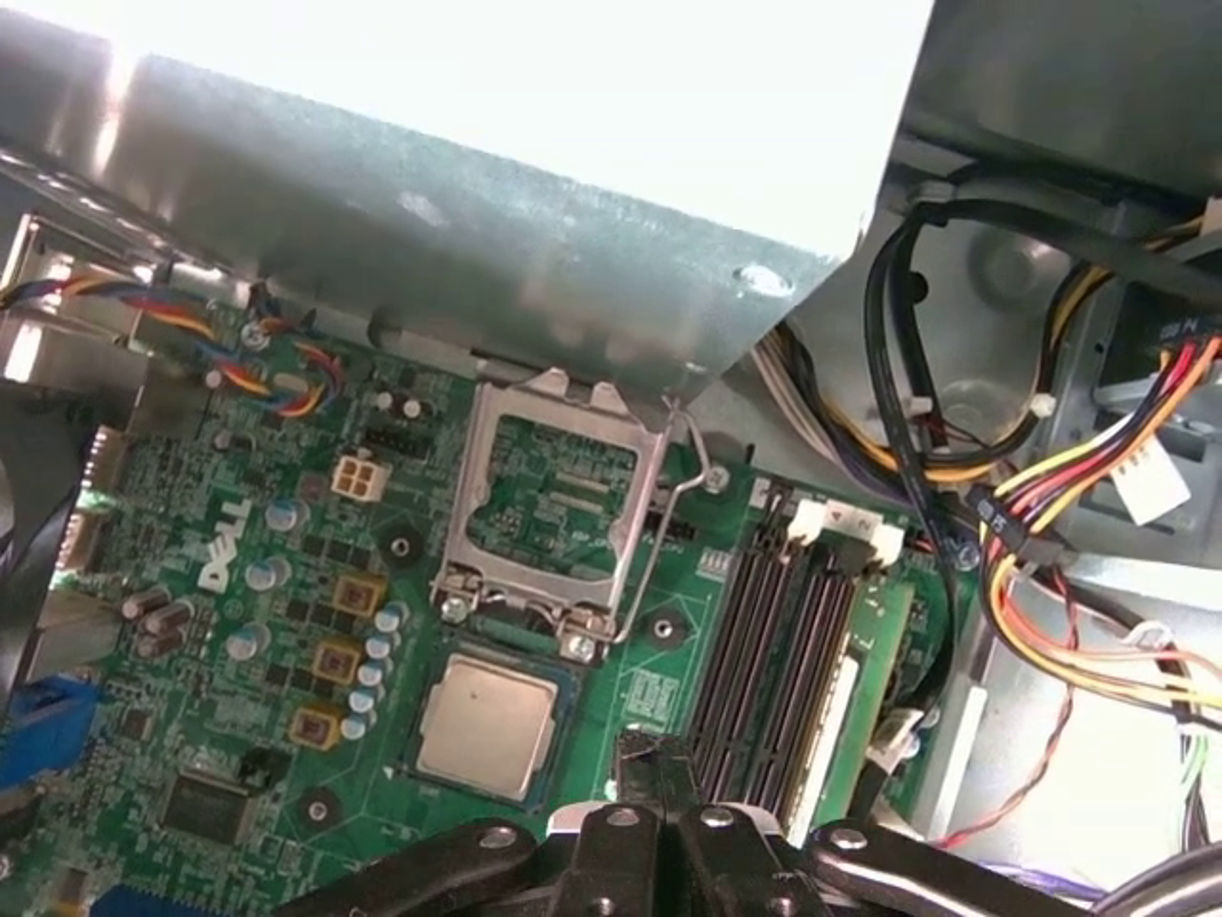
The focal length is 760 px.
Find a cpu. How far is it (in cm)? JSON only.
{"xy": [493, 723], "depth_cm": 20.1}
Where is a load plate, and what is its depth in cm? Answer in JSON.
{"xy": [556, 501], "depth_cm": 21.0}
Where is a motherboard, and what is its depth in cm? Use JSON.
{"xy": [251, 633], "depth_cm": 20.2}
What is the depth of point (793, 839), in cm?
19.0
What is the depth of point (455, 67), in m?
0.068
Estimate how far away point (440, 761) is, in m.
0.201
